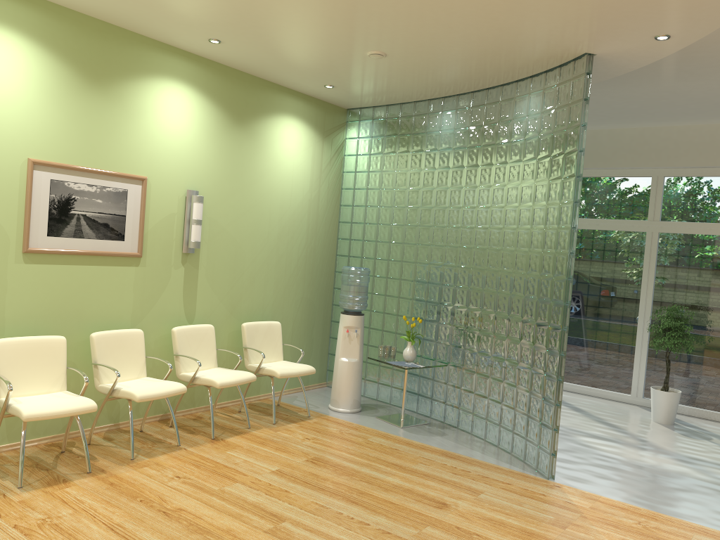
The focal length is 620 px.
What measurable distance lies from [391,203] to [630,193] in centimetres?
331

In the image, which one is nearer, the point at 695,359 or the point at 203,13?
the point at 203,13

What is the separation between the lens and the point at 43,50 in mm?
4610

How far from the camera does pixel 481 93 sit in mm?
6120

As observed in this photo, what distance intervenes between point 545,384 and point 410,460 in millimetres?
1275

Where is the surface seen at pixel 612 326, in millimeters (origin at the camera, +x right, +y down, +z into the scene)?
(3299, 739, 8138)

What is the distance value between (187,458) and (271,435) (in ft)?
2.98

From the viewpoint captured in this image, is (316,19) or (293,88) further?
(293,88)

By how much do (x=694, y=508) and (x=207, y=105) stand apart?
206 inches

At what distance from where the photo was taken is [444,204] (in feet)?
21.2

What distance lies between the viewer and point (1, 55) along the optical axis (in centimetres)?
438

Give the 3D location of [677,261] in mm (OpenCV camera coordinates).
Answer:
(3917, -108, 7693)

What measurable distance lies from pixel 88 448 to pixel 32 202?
1.93 meters

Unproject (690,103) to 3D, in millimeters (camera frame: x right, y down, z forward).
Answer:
(3476, -1751, 6566)

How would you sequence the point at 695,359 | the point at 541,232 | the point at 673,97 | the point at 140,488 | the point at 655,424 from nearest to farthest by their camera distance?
the point at 140,488 → the point at 541,232 → the point at 673,97 → the point at 655,424 → the point at 695,359

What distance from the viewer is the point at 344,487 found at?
4.45 meters

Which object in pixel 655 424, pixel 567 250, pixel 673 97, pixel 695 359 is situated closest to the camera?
pixel 567 250

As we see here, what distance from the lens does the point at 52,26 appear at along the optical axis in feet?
15.2

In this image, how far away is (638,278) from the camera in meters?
7.96

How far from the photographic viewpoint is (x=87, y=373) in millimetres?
5104

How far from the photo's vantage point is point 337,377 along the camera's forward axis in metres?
6.48

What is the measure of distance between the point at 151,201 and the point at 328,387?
323cm

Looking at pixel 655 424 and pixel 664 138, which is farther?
pixel 664 138
